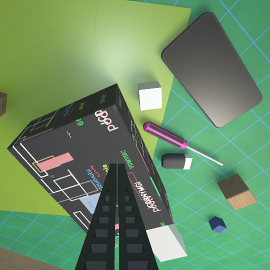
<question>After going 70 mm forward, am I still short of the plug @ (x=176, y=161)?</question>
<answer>Yes</answer>
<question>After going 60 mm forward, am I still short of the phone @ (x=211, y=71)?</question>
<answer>Yes</answer>
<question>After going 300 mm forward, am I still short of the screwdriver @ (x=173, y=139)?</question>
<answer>No</answer>
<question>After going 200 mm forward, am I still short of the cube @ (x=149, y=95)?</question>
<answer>No</answer>
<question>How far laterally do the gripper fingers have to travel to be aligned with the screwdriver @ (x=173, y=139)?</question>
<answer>Right: 0.081 m</answer>
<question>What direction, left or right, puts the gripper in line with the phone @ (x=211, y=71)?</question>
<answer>Right</answer>
